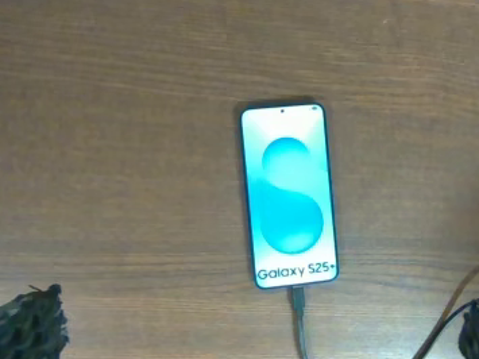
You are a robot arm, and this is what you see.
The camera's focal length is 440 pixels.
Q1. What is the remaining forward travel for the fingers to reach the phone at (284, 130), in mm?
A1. 288

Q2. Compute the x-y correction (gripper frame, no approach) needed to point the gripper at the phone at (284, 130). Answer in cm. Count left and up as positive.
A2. (-1.2, -6.9)

